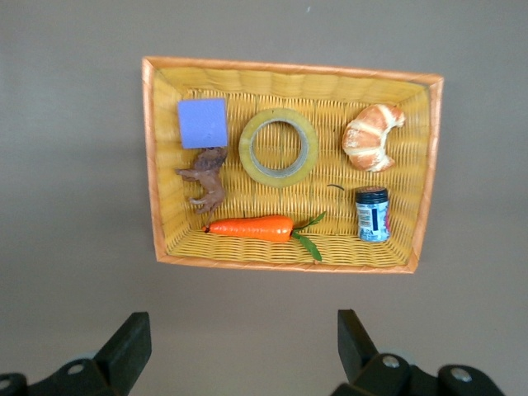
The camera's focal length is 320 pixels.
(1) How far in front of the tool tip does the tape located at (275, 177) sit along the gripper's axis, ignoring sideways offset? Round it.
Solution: The remaining forward travel before the fingers are even with the tape is 0.30 m.
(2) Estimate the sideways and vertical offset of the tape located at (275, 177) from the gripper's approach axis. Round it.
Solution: To center the tape located at (275, 177) on the tool axis, the gripper moves 0.03 m to the right and 0.06 m up.
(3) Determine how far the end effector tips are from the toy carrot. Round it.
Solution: The separation between the fingertips and the toy carrot measures 0.33 m.
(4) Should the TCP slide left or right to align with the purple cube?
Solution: Relative to the end effector, the purple cube falls on the left.
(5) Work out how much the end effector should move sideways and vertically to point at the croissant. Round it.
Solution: The end effector points straight at the croissant after shifting 0.15 m to the right and 0.12 m up.
